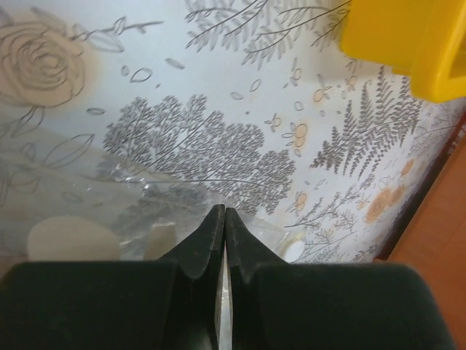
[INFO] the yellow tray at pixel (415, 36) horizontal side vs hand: right
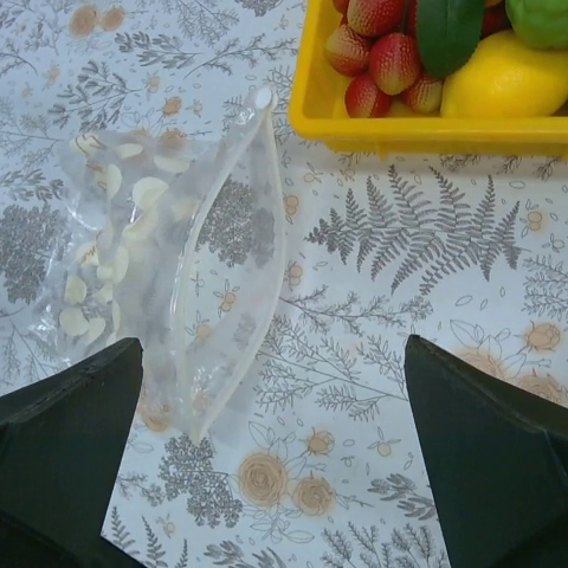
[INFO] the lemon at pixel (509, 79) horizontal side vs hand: right
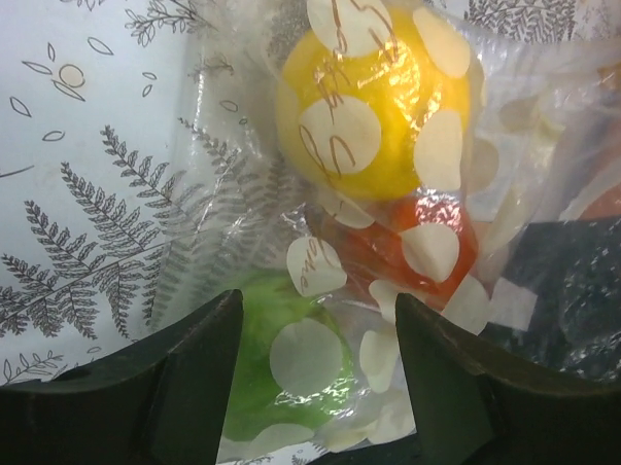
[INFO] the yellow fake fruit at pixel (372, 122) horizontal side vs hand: right
